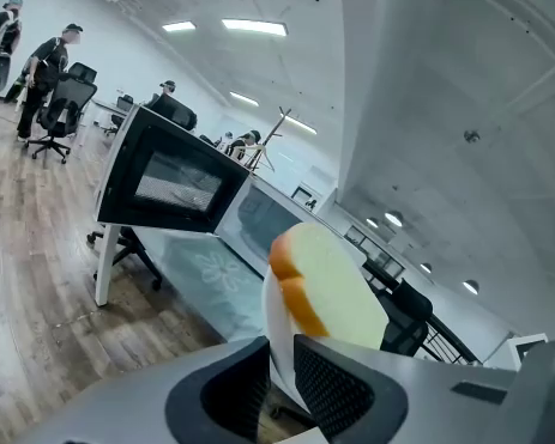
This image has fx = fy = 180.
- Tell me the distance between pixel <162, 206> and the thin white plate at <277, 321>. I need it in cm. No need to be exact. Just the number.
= 43
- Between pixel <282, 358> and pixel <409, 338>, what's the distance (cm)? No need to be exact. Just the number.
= 126
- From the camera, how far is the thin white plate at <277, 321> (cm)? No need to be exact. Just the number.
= 10
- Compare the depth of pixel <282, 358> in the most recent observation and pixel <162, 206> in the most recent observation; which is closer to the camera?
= pixel <282, 358> in the most recent observation
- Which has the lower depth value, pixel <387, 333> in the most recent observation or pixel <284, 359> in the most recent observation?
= pixel <284, 359> in the most recent observation
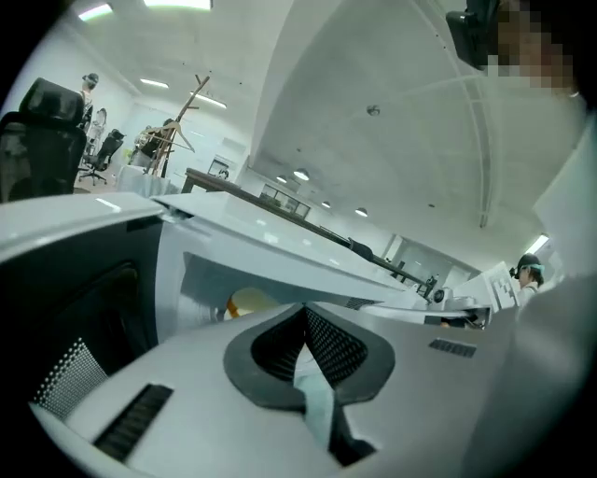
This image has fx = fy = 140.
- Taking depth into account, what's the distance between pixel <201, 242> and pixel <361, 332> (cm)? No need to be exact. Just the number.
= 13
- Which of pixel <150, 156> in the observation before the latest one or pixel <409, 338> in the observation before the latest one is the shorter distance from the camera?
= pixel <150, 156> in the observation before the latest one
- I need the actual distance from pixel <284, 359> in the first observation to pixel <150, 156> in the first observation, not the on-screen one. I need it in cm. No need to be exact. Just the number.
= 41
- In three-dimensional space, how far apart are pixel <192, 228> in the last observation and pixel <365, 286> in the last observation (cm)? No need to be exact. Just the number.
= 21
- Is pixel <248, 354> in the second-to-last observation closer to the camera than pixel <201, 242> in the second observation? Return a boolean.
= true
